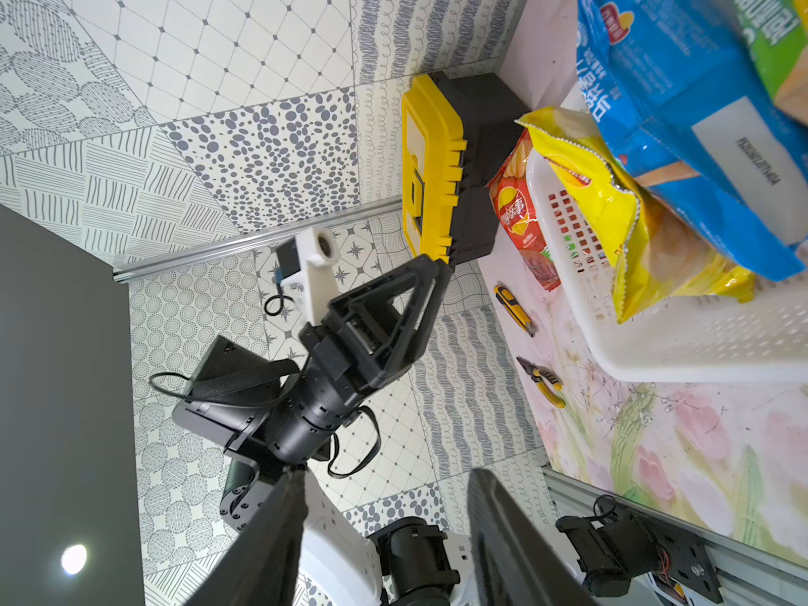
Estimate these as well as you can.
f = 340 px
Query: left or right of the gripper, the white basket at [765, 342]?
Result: For the white basket, it's right.
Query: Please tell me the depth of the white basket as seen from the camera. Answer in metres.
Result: 0.247 metres, roughly.
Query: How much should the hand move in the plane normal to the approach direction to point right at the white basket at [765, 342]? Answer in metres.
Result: The gripper should go 0.278 metres to the right and 0.051 metres down.
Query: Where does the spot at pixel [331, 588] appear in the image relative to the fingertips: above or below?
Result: The spot at pixel [331, 588] appears below the fingertips in the image.
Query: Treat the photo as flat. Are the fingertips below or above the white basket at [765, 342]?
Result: In the photo, the fingertips are below the white basket at [765, 342].
